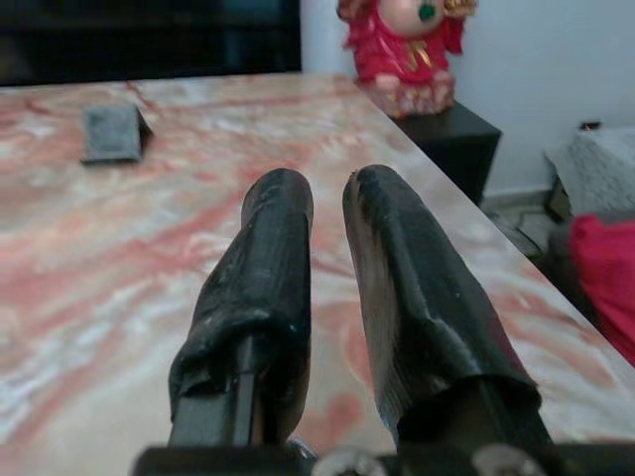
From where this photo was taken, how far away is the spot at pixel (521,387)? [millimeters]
~67 millimeters

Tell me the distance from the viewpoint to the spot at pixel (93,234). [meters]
~0.338 meters

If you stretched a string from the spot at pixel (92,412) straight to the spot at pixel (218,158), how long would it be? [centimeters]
~30.4 centimeters

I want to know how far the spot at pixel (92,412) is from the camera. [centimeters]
~21.2 centimeters

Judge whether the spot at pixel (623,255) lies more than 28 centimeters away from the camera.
yes

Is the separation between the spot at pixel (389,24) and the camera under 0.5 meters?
no

